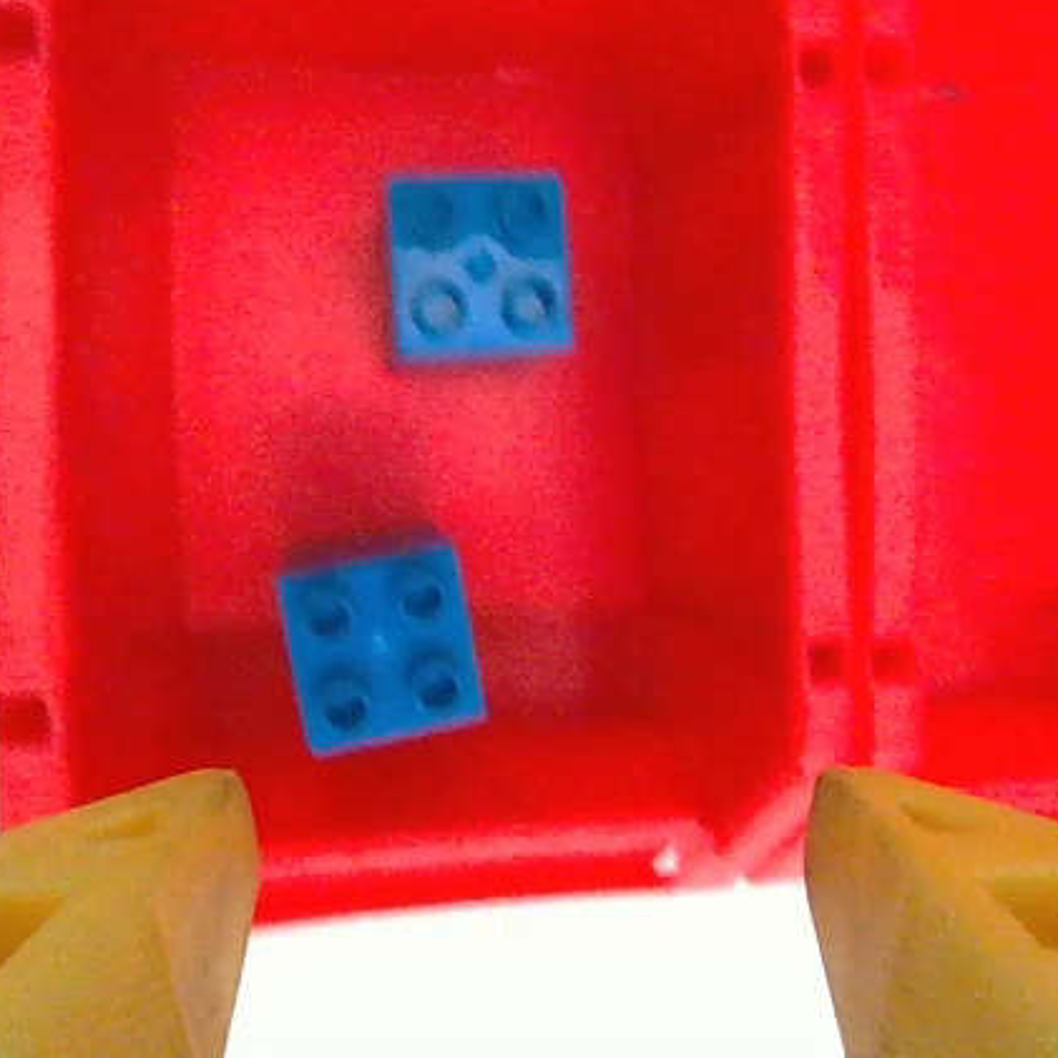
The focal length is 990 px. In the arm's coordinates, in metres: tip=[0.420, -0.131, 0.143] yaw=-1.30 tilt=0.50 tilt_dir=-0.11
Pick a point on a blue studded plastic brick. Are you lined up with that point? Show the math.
Blue studded plastic brick: pixel (375, 624)
Spot straight below the gripper: (437, 661)
Offset right in the picture ≈ -0.010 m
Offset up in the picture ≈ 0.007 m
Picture right, in the arm's axes = (cos(yaw), sin(yaw)) = (cos(-1.30), sin(-1.30)) = (0.267, -0.964)
Picture up, in the arm's axes = (-sin(yaw), cos(yaw)) = (0.964, 0.267)
Move = offset right * picture right + offset up * picture up = -0.010 * (0.267, -0.964) + 0.007 * (0.964, 0.267) = (0.004, 0.012) m
Goal = tip + move = (0.420, -0.131) + (0.004, 0.012) = (0.424, -0.119) m
Distance to move = sqrt(0.004^2 + 0.012^2) = 0.013 m
Lined up (within 0.02 m)? 0.013 < 0.02, so yes
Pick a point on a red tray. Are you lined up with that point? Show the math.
Red tray: pixel (905, 468)
Spot straight below the gripper: (437, 661)
Offset right in the picture ≈ 0.066 m
Offset up in the picture ≈ 0.033 m
Picture right, in the arm's axes = (cos(yaw), sin(yaw)) = (cos(-1.30), sin(-1.30)) = (0.267, -0.964)
Picture up, in the arm's axes = (-sin(yaw), cos(yaw)) = (0.964, 0.267)
Move = offset right * picture right + offset up * picture up = 0.066 * (0.267, -0.964) + 0.033 * (0.964, 0.267) = (0.049, -0.055) m
Goal = tip + move = (0.420, -0.131) + (0.049, -0.055) = (0.469, -0.186) m
Distance to move = sqrt(0.049^2 + (-0.055)^2) = 0.074 m
Lined up (within 0.02 m)? 0.074 >= 0.02, so no
